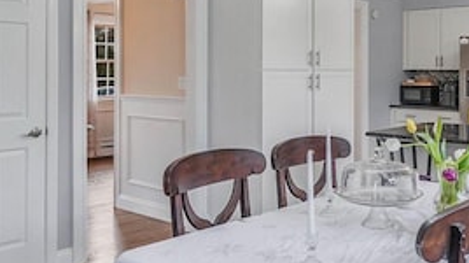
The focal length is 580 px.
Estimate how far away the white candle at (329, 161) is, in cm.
236.1
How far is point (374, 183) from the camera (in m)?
2.076
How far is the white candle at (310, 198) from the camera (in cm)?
174.3
